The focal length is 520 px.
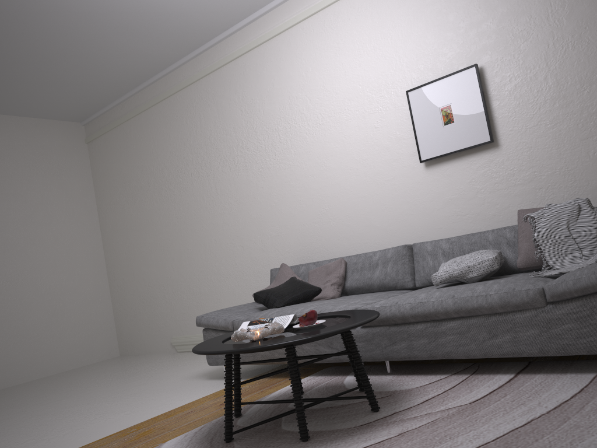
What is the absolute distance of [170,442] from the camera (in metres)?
2.51

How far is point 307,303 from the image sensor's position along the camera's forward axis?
3838 mm

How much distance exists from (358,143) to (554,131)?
156 cm

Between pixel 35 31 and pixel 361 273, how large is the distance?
3.58 meters

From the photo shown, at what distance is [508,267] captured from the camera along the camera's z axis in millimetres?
3283

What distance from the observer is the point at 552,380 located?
7.77 ft

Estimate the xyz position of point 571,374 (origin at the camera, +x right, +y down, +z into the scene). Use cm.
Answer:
(118, 70, 241)

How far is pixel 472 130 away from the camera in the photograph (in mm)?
3715

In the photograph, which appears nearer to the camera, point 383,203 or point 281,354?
point 281,354

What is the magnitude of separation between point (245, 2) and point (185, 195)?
2.20m

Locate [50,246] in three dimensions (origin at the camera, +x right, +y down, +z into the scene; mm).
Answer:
(-3360, 274, 6458)

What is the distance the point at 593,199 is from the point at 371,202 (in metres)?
1.68

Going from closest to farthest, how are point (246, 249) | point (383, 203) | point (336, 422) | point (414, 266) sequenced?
point (336, 422)
point (414, 266)
point (383, 203)
point (246, 249)

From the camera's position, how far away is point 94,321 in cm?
672

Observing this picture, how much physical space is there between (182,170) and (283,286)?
247 centimetres

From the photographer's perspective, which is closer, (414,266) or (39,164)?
(414,266)

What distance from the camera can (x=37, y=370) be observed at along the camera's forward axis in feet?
19.9

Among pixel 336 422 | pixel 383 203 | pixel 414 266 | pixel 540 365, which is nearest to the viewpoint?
pixel 336 422

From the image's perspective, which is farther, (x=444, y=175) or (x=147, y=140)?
(x=147, y=140)

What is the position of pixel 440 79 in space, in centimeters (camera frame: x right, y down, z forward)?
(90, -108, 384)

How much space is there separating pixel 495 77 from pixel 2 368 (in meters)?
5.89

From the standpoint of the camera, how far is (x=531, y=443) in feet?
5.72

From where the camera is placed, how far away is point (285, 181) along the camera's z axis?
4.92 m
